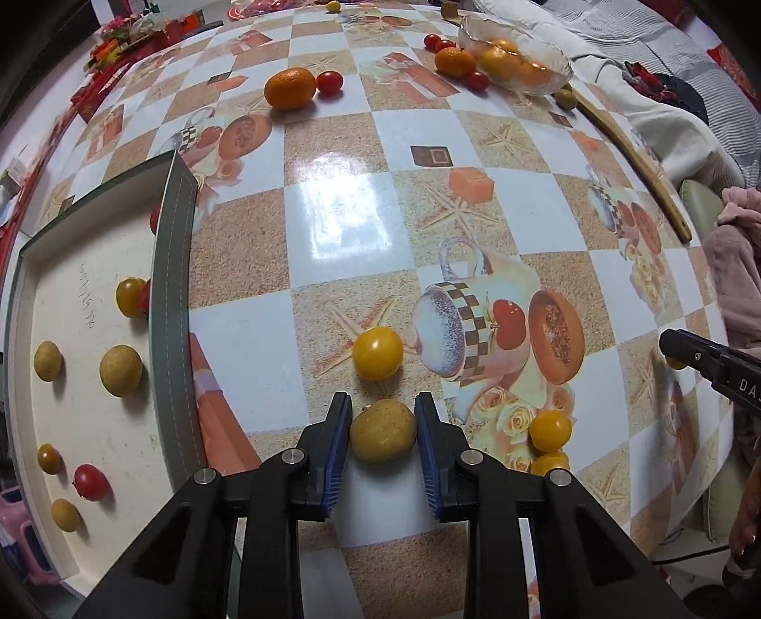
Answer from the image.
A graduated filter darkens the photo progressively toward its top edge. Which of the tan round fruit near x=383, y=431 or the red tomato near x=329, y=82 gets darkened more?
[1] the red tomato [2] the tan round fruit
[1]
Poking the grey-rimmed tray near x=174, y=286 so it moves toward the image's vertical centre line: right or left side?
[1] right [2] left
[2]
